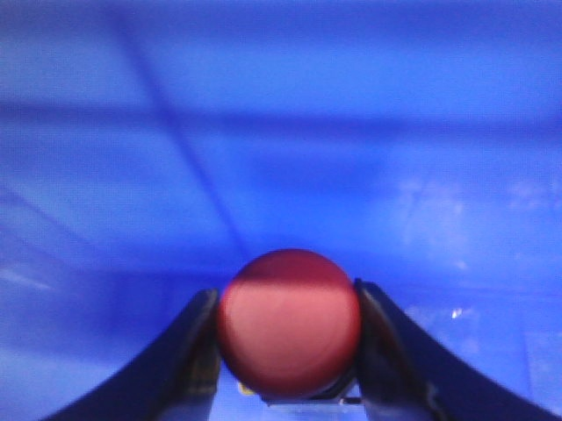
| lens-to-red button at pixel (290, 320) distance | 9.6 cm |
| depth of the surface at (319, 120) | 7.5 cm |
| 3D dist the surface at (375, 234) to the red button at pixel (290, 320) | 3.9 cm |
| more distant: the surface at (488, 296) or the surface at (375, 234) | the surface at (488, 296) |
| the surface at (407, 107) camera depth | 6.9 cm |
| the surface at (327, 296) depth (from camera) | 9.9 cm |
